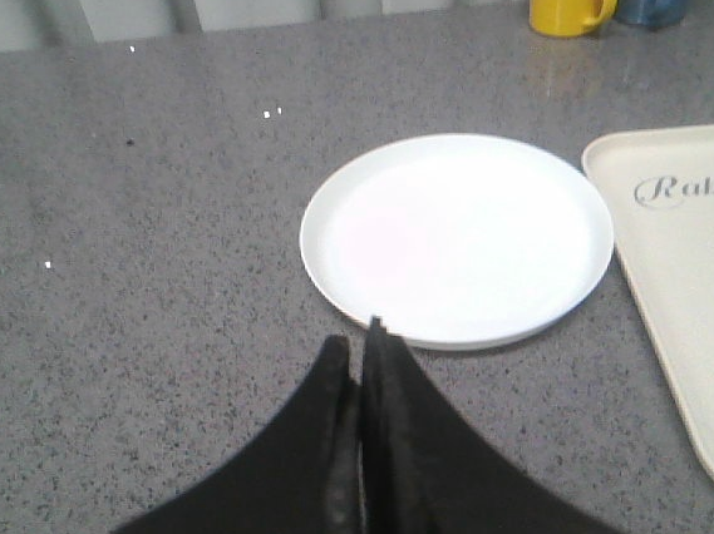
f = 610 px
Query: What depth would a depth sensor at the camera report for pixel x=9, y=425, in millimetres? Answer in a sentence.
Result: The estimated depth of pixel x=9, y=425 from the camera is 331 mm.
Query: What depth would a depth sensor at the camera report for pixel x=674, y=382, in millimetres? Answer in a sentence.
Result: The estimated depth of pixel x=674, y=382 from the camera is 283 mm.
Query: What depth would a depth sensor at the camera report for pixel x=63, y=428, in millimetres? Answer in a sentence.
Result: The estimated depth of pixel x=63, y=428 from the camera is 325 mm.
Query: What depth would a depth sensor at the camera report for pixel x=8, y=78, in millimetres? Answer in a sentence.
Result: The estimated depth of pixel x=8, y=78 from the camera is 641 mm.
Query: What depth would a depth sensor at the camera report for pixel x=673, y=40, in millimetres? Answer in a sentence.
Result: The estimated depth of pixel x=673, y=40 from the camera is 528 mm.
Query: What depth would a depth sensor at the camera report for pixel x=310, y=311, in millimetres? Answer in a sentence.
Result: The estimated depth of pixel x=310, y=311 from the camera is 362 mm.
